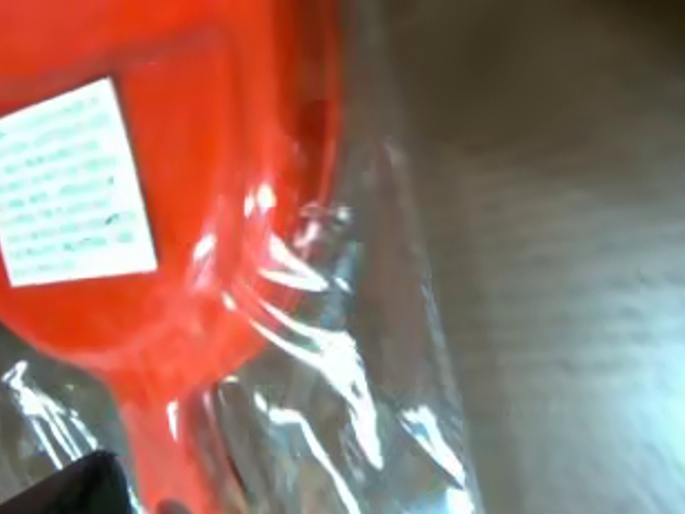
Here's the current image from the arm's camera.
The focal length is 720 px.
Identify whichever of the spot at pixel column 608, row 110 and the spot at pixel column 154, row 352 lies farther from the camera.
the spot at pixel column 154, row 352
How far back is the spot at pixel column 7, row 397 relative to the spot at pixel column 650, row 450, as seen by the camera? No need to be exact. Don't use digits.
fourteen centimetres
Is the distance from the camera to the spot at pixel column 414, row 348 smaller than the distance from the camera to the spot at pixel column 534, row 16? Write 1 for yes and 0 for no.
0
What is the Euclidean distance between the spot at pixel column 650, row 450 and the spot at pixel column 7, row 397? No need to be exact. Don't use digits.
twenty-three centimetres
